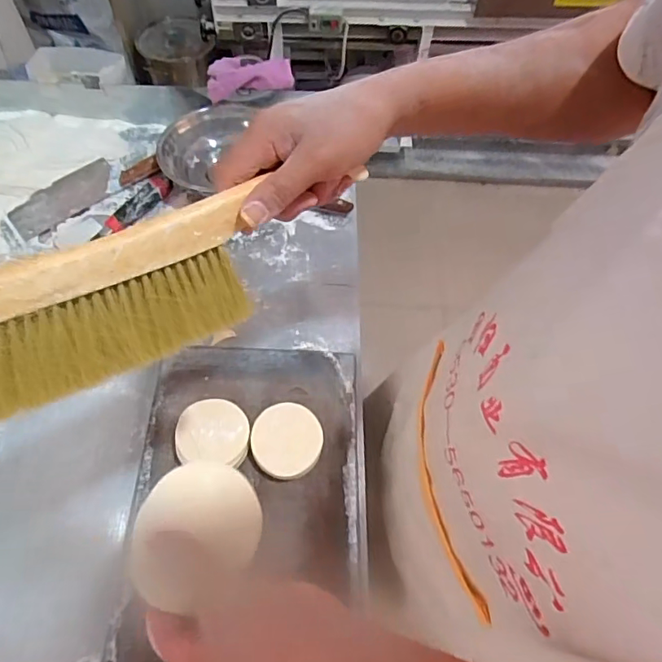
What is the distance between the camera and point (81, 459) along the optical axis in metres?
0.652

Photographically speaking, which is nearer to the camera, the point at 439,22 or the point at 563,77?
the point at 563,77

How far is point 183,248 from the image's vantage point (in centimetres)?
34.3

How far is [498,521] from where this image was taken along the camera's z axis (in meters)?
0.379

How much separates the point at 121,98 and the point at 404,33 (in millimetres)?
1206

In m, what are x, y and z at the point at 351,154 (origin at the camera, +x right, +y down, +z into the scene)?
(0.014, -0.129, 0.358)

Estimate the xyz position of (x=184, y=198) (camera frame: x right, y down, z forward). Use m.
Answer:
(-0.262, -0.237, 0.869)

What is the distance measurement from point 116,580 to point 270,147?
1.701 feet

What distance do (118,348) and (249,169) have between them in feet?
0.515

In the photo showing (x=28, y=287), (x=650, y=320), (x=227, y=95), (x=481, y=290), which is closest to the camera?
(x=650, y=320)

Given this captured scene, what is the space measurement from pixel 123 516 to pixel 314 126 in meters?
0.519

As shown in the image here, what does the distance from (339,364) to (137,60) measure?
1825 mm

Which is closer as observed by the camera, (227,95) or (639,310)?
(639,310)

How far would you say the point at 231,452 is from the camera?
2.091ft

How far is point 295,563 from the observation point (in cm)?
60.1

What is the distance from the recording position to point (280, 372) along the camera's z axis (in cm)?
71.9

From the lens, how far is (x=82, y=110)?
92.7 centimetres

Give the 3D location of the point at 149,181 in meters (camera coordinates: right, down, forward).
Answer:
(-0.325, -0.267, 0.865)

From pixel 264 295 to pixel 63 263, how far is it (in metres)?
0.500

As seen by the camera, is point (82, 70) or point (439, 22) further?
point (439, 22)

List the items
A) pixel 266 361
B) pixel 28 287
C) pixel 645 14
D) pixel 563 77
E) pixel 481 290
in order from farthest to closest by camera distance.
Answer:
pixel 481 290 > pixel 266 361 > pixel 563 77 > pixel 645 14 > pixel 28 287

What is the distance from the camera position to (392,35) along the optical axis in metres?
1.713

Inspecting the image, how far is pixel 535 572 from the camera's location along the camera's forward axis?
351 mm
